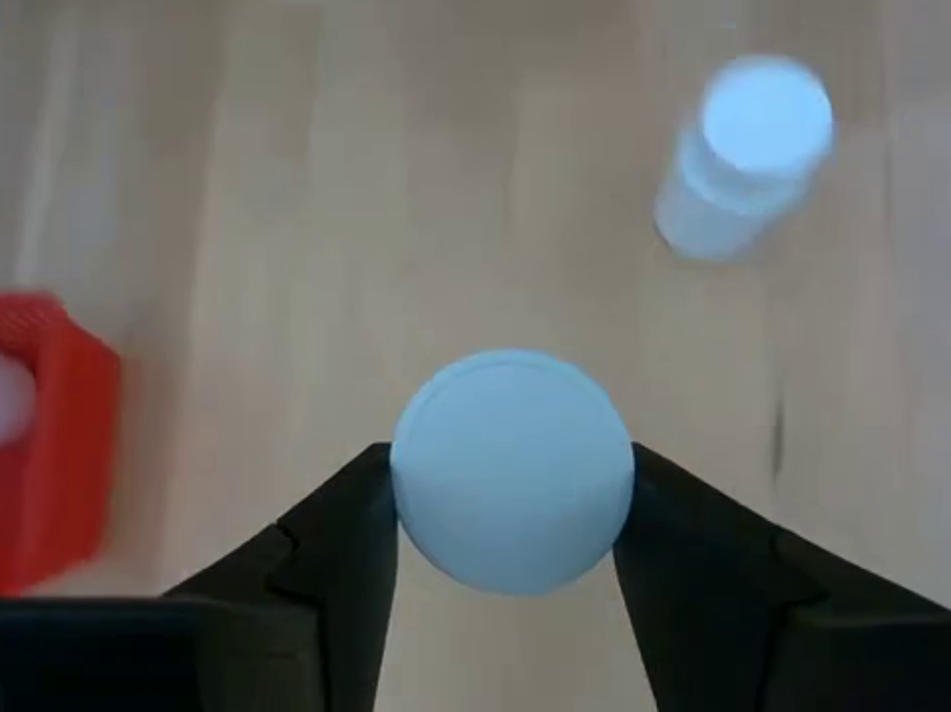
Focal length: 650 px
Stretching a string straight from the camera to each, which of the white cap at (512,456) or the small white cylindrical bottle at (757,142) needs less string?
the white cap
Suppose the white cap at (512,456) is moved to where the small white cylindrical bottle at (757,142) now sits. Which way does it go in the image, left or right?
right
Sweeping your gaze from the left side of the picture, which of the small white cylindrical bottle at (757,142) or the white cap at (512,456) would you notice earlier?
the white cap
